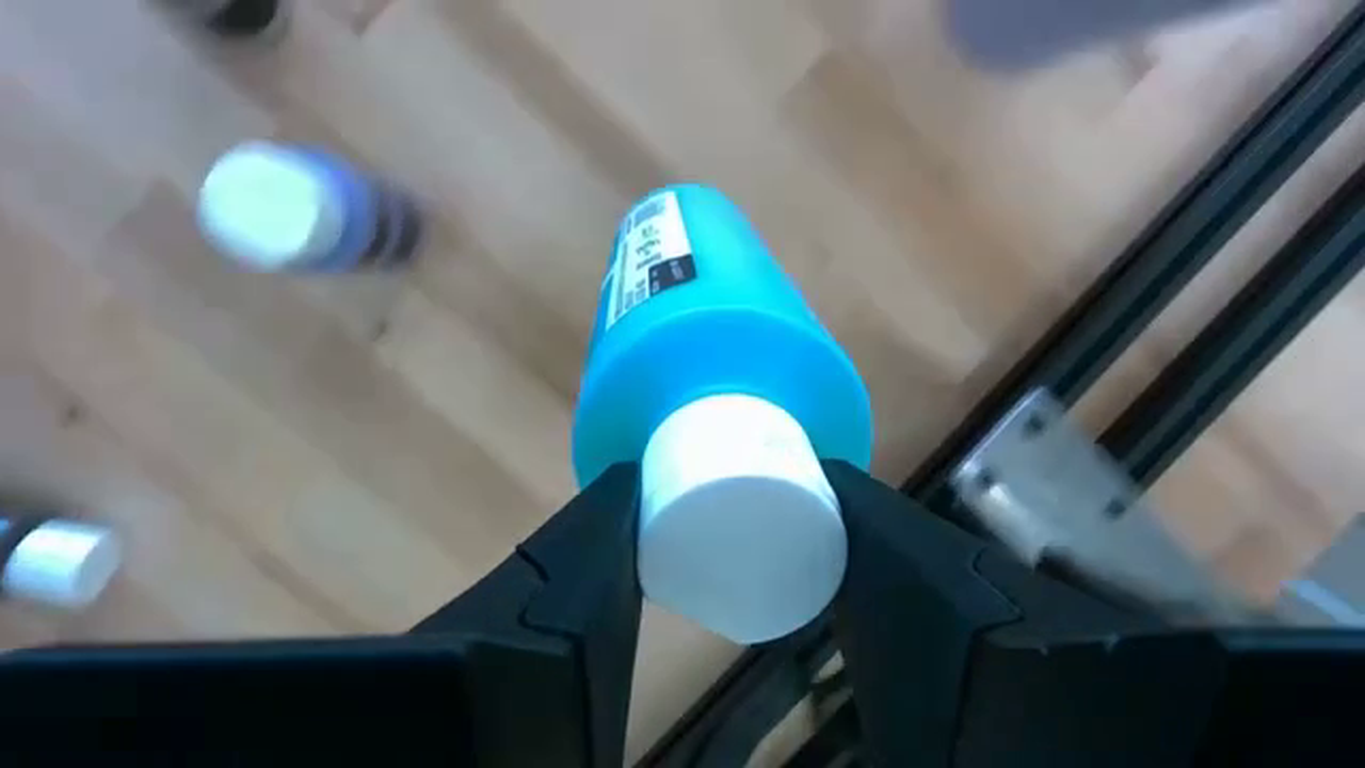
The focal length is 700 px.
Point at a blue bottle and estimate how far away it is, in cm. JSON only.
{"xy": [721, 397], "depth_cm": 10.1}
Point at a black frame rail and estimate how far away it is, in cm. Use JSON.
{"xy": [717, 734], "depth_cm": 29.1}
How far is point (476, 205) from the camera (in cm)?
26.6
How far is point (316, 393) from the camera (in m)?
0.272
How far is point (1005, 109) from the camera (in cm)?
28.1
